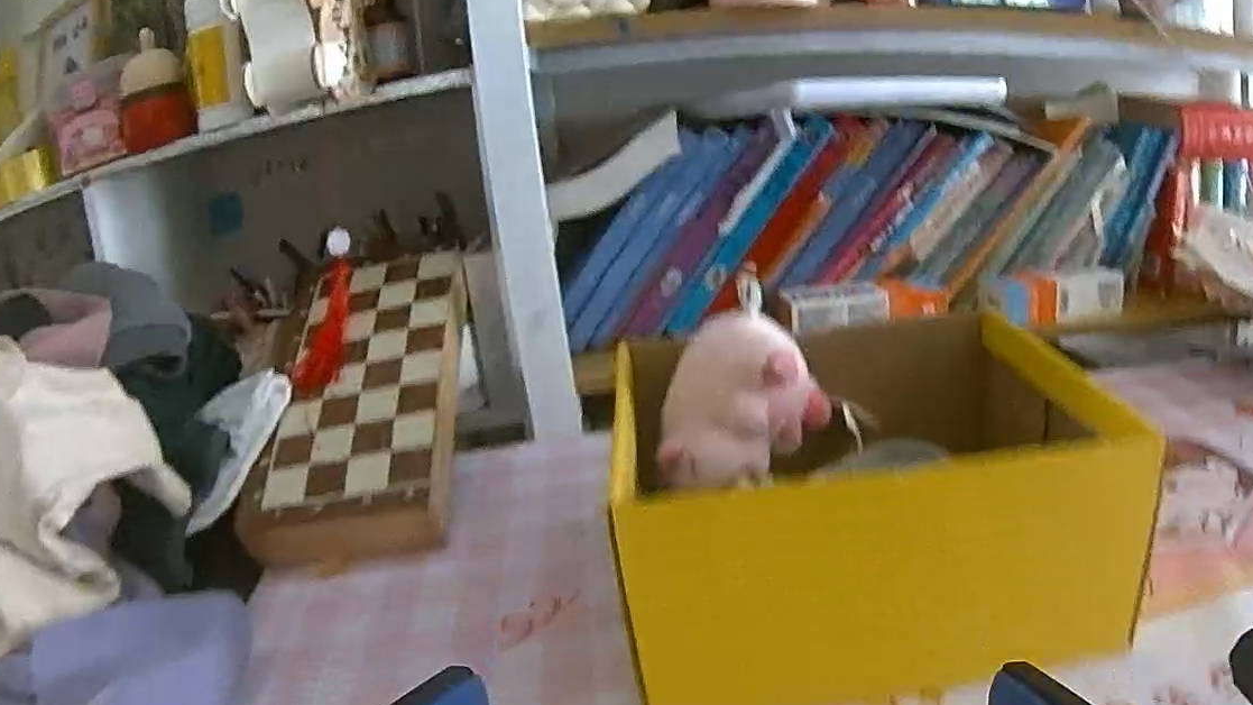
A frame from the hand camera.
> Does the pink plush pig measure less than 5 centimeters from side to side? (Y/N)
N.
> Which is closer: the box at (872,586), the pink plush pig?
The box.
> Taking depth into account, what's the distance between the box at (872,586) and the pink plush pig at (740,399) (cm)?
Approximately 13.7 centimeters.
